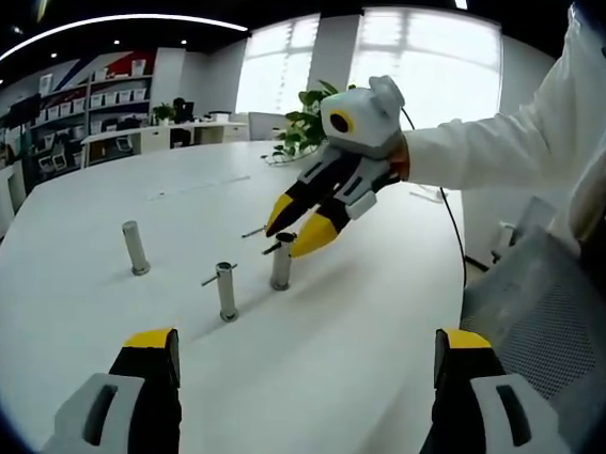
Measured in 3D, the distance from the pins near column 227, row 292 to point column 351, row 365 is 131 mm.
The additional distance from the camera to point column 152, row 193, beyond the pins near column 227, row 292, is 251 mm.
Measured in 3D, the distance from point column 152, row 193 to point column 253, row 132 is 1335 mm.
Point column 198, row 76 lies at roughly 4176 mm from the camera.
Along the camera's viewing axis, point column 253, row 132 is 1605 mm out.
